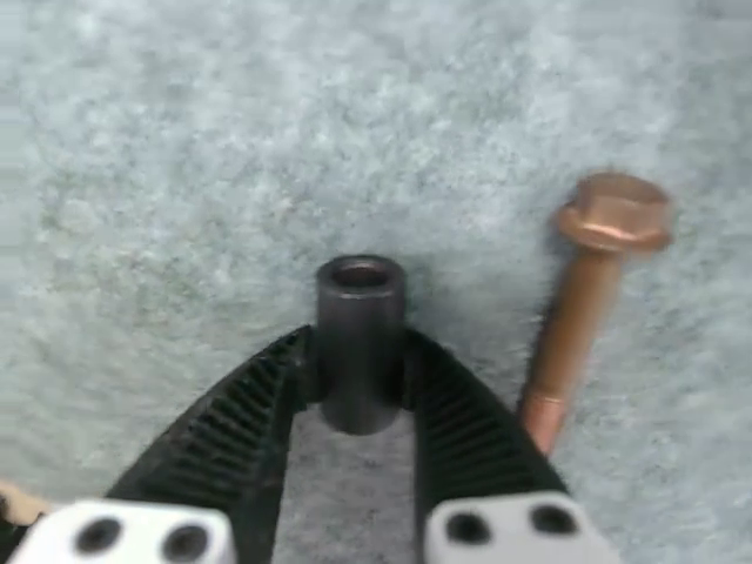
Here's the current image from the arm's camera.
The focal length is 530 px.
> How far apart, point to point, are the copper flanged bolt seen at (585, 308) and the short black sleeve seen at (358, 310)? A rough figure will do.
5 cm
> Determine the length of the short black sleeve. A rough figure will do.
4 cm
> Width across the short black sleeve, please. A rough figure will do.
2 cm
